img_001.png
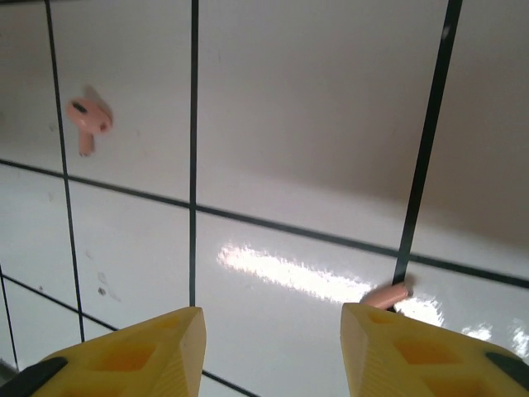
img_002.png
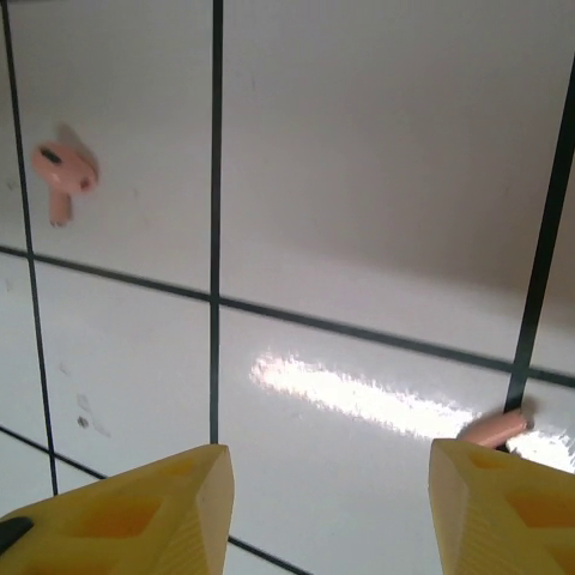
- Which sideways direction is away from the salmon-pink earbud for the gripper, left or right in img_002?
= right
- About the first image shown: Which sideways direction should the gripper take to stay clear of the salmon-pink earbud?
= right
